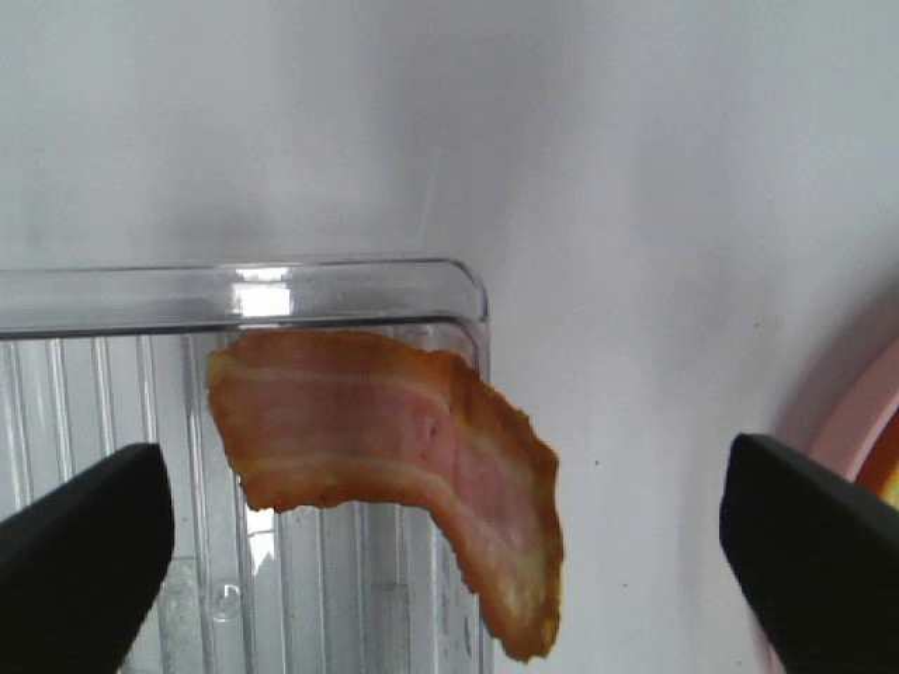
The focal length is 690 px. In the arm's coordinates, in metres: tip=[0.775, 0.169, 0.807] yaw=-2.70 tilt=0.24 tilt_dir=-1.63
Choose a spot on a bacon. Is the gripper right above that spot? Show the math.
Bacon: pixel (394, 450)
Going straight down, the gripper lands at: (414, 393)
Gap right in the picture ~ -0.005 m
Gap up in the picture ~ -0.018 m
Picture right, in the arm's axes = (cos(yaw), sin(yaw)) = (cos(-2.70), sin(-2.70)) = (-0.904, -0.427)
Picture up, in the arm's axes = (-sin(yaw), cos(yaw)) = (0.427, -0.904)
Move = gap right * picture right + gap up * picture up = -0.005 * (-0.904, -0.427) + (-0.018) * (0.427, -0.904) = (-0.003, 0.018) m
New position = tip + move = (0.775, 0.169) + (-0.003, 0.018) = (0.772, 0.187) m
Length of the move = sqrt((-0.003)**2 + 0.018**2) = 0.018 m
Lined up (within 0.02 m)? 0.018 < 0.02, so yes
